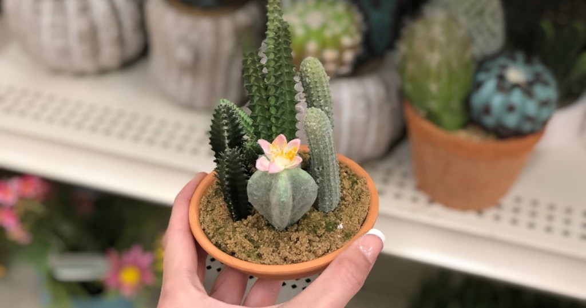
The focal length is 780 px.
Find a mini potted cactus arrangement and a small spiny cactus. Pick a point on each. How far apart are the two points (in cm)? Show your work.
Mini potted cactus arrangement: pixel (468, 109), depth ≈ 63.1 cm
Small spiny cactus: pixel (437, 68), depth ≈ 60.8 cm
Difference in the image plane ≈ 4.3 cm
Depth difference = 63.1 - 60.8 = 2.3 cm
Straight-line distance = sqrt(difference in the image plane^2 + depth difference^2) = sqrt(4.3^2 + 2.3^2) = 4.9 cm
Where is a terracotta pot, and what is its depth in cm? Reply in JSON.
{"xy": [278, 268], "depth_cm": 45.3}
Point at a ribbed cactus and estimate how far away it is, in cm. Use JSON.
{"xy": [232, 156], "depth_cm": 44.8}
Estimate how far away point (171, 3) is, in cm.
73.6
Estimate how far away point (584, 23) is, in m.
0.668
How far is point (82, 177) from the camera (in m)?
0.704
